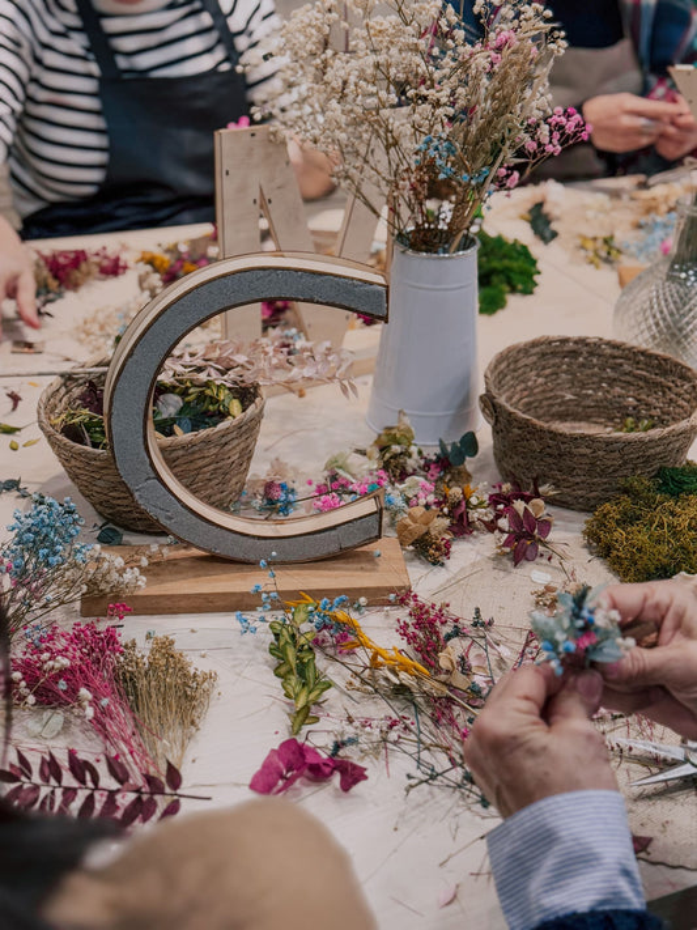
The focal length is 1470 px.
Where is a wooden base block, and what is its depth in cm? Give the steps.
Location: (238, 580)
Edge pixels: (84, 598), (406, 569)
Apparent size = √((406 - 84)² + (598 - 569)²) = 323 px
Real size ≈ 24.6 cm
Depth = focal length · real size / apparent size = 1470 · 24.6 / 323 = 112.0 cm
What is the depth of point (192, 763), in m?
0.989
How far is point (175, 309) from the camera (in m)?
1.069
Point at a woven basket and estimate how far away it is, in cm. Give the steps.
Location: (182, 453)
Edge pixels: (51, 447), (247, 466)
Apparent size = √((247 - 51)² + (466 - 447)²) = 197 px
Real size ≈ 15.4 cm
Depth = focal length · real size / apparent size = 1470 · 15.4 / 197 = 114.9 cm
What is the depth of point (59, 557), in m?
1.058
